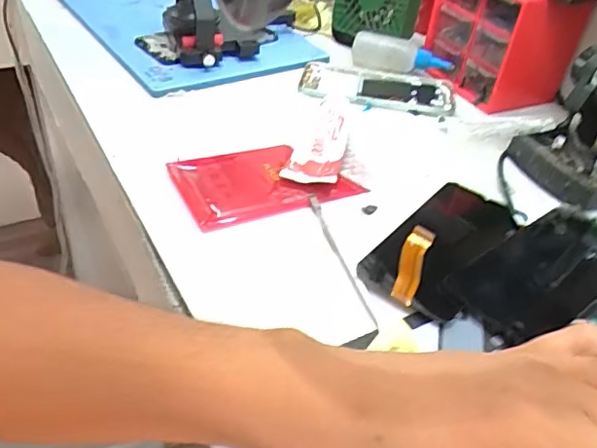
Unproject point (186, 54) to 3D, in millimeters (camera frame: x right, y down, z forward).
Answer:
(-118, -179, 584)

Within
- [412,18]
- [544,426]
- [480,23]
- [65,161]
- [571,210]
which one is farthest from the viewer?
[65,161]

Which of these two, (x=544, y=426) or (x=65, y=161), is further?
(x=65, y=161)

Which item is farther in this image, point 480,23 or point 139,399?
point 480,23

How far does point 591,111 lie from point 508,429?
1.372 feet

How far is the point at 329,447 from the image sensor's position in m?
0.186

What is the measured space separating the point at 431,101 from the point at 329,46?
0.179 metres

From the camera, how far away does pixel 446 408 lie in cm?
17.5

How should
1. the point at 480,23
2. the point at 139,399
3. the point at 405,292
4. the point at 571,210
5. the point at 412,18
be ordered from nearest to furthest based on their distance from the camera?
the point at 139,399
the point at 405,292
the point at 571,210
the point at 480,23
the point at 412,18

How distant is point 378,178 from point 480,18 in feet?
0.765

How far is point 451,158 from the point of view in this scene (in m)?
0.498

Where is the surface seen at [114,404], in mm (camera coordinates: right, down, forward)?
(-77, 75, 232)

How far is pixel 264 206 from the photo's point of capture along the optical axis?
0.422 meters

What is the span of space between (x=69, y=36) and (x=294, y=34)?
0.266 m

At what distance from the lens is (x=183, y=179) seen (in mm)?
448

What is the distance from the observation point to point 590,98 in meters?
0.489

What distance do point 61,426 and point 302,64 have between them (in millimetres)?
473

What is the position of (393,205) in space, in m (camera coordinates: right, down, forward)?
(0.077, -0.015, 0.452)

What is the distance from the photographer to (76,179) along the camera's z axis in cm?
90.4

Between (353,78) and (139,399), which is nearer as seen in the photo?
(139,399)

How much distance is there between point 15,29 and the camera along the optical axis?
688mm

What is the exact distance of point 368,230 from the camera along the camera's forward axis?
43.6 centimetres
